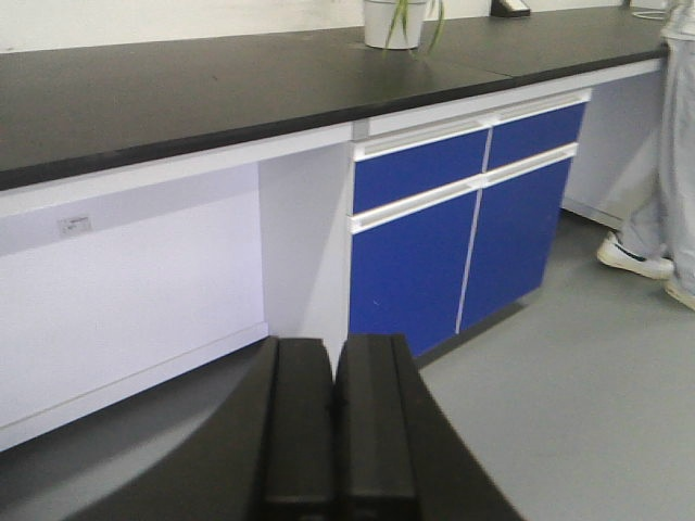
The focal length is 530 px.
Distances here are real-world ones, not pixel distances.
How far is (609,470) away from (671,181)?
90.6 centimetres

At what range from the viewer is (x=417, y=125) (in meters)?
1.013

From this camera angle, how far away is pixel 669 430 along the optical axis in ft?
4.199

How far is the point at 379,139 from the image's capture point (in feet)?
3.187

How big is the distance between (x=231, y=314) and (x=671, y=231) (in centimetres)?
135.8

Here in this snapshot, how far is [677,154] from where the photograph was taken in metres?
1.570

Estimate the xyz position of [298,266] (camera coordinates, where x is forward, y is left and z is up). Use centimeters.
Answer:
(122.8, 8.2, -6.8)

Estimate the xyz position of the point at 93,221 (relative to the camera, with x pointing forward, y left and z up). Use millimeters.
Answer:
(1071, 475, 29)

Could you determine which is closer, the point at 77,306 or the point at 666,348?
the point at 77,306

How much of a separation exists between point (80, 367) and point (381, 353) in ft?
4.093

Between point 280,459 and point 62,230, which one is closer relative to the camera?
point 280,459

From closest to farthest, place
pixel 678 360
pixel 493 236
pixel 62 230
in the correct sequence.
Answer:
pixel 62 230
pixel 493 236
pixel 678 360

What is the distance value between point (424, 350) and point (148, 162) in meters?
0.895

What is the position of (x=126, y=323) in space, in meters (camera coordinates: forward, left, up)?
(1.216, 0.467, -0.197)

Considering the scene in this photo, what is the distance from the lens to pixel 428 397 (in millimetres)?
98

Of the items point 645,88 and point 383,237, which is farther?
point 645,88

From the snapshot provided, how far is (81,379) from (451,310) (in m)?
0.886

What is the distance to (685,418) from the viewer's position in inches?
51.71

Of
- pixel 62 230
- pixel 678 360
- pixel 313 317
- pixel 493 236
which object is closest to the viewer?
pixel 62 230

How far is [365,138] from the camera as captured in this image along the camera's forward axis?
0.955m

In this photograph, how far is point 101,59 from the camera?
1.138m

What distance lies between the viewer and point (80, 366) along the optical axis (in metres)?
1.189

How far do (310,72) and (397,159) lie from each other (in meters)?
0.260
